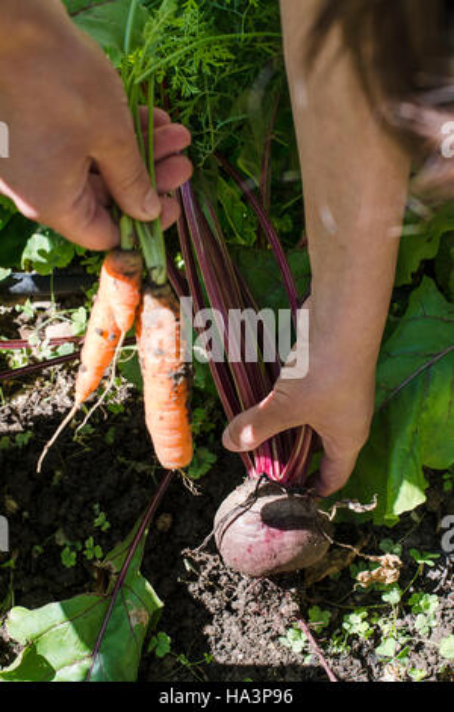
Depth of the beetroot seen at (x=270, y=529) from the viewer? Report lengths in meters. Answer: I'd estimate 0.685 m.
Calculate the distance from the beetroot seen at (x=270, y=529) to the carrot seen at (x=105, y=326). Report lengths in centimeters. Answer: ~18.0 cm
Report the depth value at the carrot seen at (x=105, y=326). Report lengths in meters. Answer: 0.637 m, roughly.
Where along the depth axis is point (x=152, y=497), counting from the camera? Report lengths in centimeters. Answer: Somewhere near 75.4 cm.
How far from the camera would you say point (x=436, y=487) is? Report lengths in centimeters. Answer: Point (x=436, y=487) sits about 76.1 cm away.
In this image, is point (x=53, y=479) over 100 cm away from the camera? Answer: no
